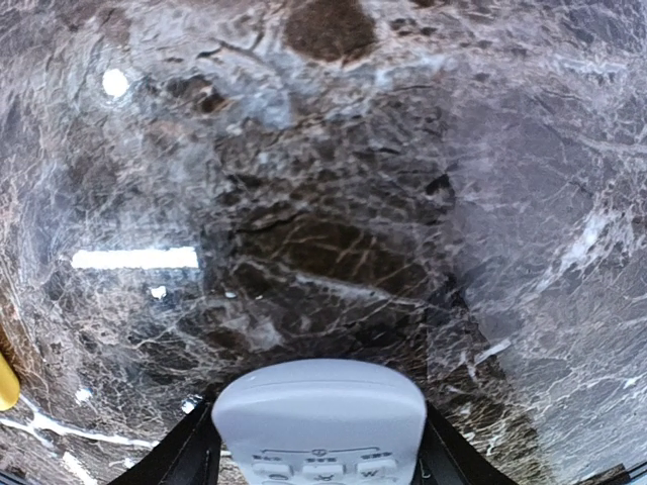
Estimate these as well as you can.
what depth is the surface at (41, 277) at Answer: 7.4 centimetres.
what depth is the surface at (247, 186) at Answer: 6.4 centimetres.
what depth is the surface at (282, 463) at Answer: 7.8 centimetres.
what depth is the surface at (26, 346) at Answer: 8.6 centimetres.
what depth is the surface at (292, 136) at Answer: 6.0 centimetres.
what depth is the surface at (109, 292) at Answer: 7.5 centimetres.
